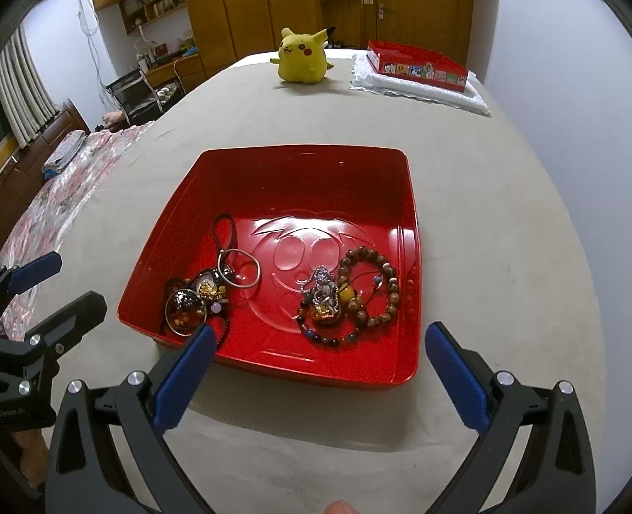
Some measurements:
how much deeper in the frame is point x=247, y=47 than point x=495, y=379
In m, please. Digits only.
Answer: 1.444
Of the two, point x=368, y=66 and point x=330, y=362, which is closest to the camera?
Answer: point x=330, y=362
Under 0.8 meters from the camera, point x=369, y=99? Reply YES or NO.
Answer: YES
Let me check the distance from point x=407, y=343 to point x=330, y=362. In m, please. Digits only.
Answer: 0.069
